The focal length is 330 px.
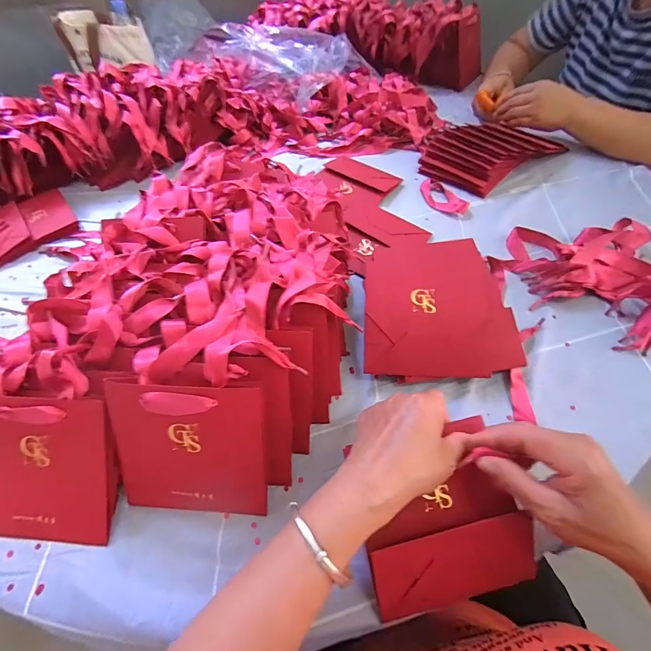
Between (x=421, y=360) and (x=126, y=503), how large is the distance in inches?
13.30

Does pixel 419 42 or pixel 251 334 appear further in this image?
pixel 419 42

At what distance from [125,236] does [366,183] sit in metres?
0.419

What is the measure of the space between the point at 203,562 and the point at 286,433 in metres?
0.132

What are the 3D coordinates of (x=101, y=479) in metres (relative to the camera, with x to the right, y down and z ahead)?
(-0.206, 0.142, 0.304)

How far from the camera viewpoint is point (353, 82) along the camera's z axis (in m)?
0.786

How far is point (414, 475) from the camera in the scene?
0.241 metres

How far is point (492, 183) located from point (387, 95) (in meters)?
0.329

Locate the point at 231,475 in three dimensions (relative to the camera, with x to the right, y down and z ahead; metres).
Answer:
(-0.087, 0.138, 0.304)

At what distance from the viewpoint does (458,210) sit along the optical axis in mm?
560

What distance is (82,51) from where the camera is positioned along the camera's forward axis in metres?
0.835

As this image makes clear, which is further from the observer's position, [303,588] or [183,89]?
[183,89]

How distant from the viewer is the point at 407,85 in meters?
0.755

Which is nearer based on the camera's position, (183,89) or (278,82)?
(183,89)

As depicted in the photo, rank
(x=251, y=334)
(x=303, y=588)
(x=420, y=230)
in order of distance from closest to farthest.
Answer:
(x=303, y=588)
(x=251, y=334)
(x=420, y=230)

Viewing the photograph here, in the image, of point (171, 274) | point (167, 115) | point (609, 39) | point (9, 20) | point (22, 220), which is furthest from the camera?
point (9, 20)

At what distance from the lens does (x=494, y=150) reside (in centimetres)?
59.2

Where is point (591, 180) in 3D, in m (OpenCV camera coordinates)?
(0.491, -0.269, 0.611)

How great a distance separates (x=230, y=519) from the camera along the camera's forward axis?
31.7 centimetres

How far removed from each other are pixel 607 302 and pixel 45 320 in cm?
68.0

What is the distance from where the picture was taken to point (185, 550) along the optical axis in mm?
305

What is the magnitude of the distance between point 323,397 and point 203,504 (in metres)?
0.154

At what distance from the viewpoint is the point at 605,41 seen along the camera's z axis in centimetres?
74.8
